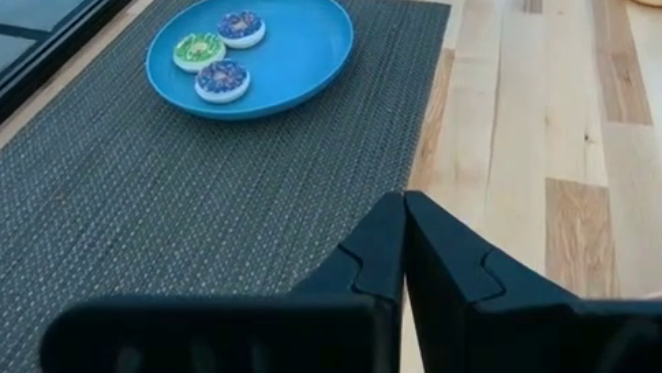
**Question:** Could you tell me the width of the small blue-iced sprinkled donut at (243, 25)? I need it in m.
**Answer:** 0.048 m

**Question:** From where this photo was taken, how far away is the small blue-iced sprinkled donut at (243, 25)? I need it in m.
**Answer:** 0.460 m

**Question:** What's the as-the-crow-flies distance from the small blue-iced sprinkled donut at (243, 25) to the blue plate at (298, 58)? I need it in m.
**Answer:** 0.073 m

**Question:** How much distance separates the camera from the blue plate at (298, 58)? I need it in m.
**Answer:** 0.441 m

